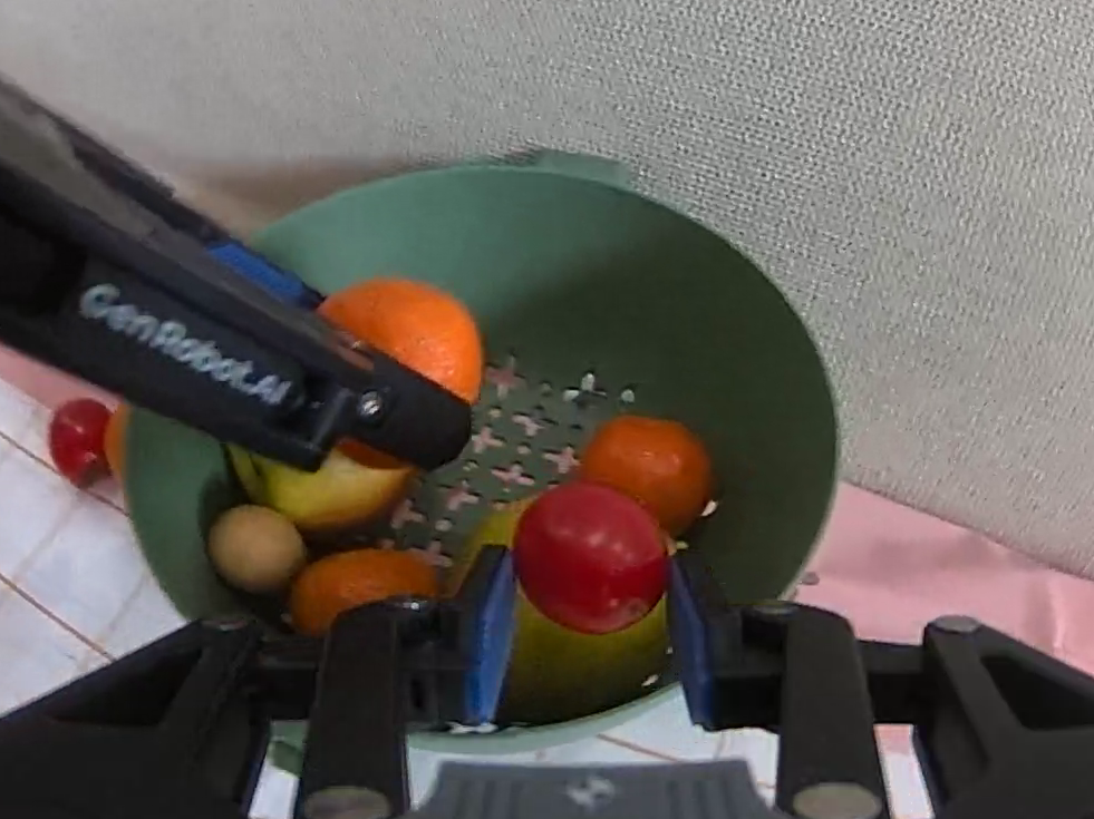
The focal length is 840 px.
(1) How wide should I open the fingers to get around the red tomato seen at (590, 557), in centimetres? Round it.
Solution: 3 cm
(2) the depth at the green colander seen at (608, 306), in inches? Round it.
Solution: 12 in
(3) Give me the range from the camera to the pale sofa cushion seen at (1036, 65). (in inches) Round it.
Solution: 9 in
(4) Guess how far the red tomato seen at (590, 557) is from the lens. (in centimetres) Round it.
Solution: 14 cm
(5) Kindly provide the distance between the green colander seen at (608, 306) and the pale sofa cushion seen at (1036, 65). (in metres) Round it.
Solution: 0.17 m
